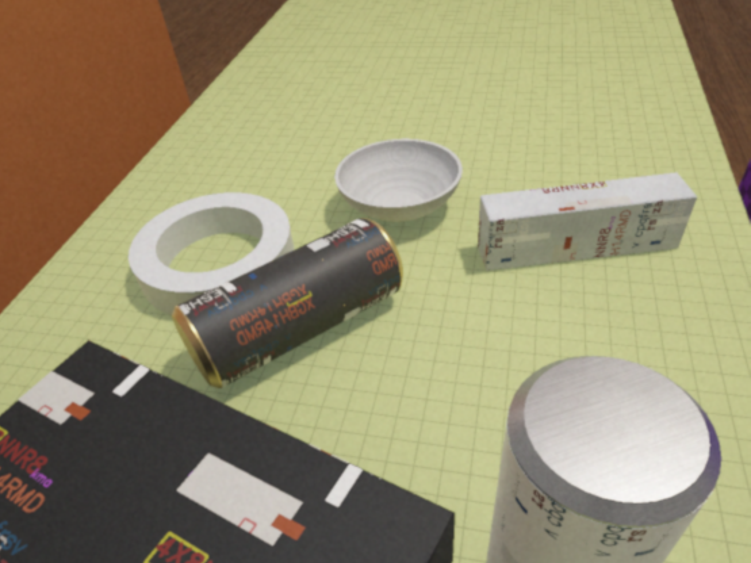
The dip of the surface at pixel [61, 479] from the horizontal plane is 0°.
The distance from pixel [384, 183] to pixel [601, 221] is 17.4 cm.
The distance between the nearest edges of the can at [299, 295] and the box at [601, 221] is 6.2 cm.
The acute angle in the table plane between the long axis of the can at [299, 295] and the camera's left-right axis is 35°.
